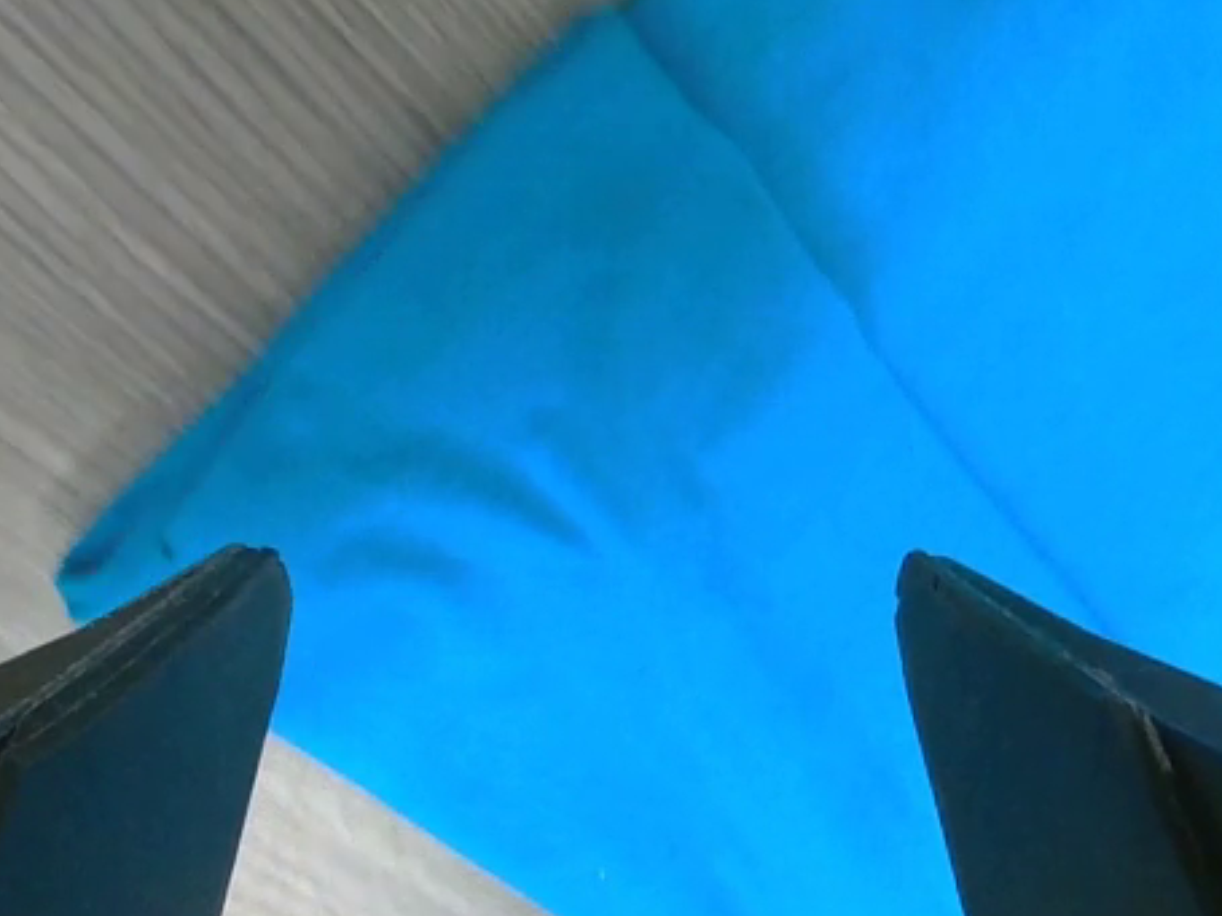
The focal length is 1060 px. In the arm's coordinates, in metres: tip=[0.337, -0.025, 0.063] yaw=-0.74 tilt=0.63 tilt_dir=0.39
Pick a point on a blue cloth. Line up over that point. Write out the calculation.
Blue cloth: at (1051, 269)
Where the gripper would land: (513, 472)
Gap right in the image ≈ 0.110 m
Gap up in the image ≈ 0.034 m
Image right, in the arm's axes = (cos(yaw), sin(yaw)) = (cos(-0.74), sin(-0.74)) = (0.738, -0.674)
Image up, in the arm's axes = (-sin(yaw), cos(yaw)) = (0.674, 0.738)
Move = gap right × image right + gap up × image up = 0.110 × (0.738, -0.674) + 0.034 × (0.674, 0.738) = (0.104, -0.049) m
New position = tip + move = (0.337, -0.025) + (0.104, -0.049) = (0.441, -0.074) m
Length of the move = √(0.104² + (-0.049)²) = 0.115 m
Lined up before the move (within 0.02 m)? 0.115 ≥ 0.02, so no
